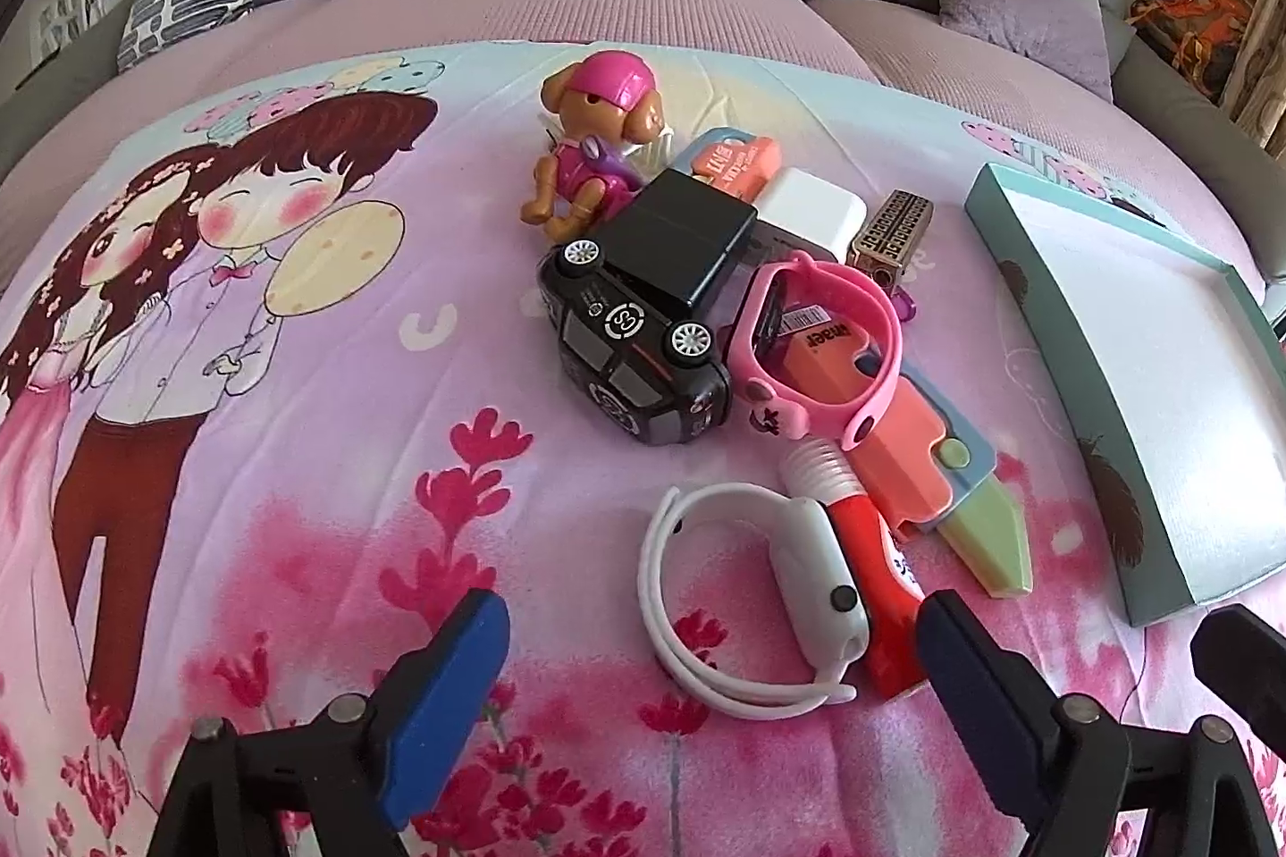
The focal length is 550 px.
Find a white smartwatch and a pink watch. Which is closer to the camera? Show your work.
White smartwatch: pixel (807, 558), depth ~ 11.6 cm
Pink watch: pixel (846, 292), depth ~ 16.0 cm
Compare the depths: 11.6 < 16.0
Closer: white smartwatch
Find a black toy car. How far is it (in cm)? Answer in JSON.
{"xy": [628, 297], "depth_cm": 14.2}
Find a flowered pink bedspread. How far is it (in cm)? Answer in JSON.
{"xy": [345, 409], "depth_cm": 14.0}
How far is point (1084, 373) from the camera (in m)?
0.18
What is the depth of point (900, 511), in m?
0.14
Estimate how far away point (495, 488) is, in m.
0.14
